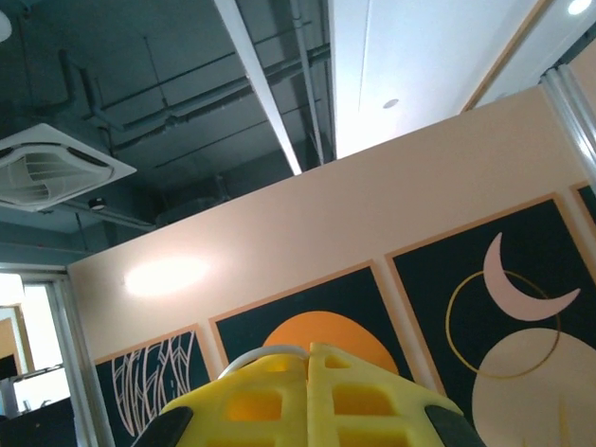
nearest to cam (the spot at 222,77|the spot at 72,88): the spot at 72,88
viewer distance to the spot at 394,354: 66 cm
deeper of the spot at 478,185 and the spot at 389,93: the spot at 389,93
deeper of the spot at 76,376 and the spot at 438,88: the spot at 438,88
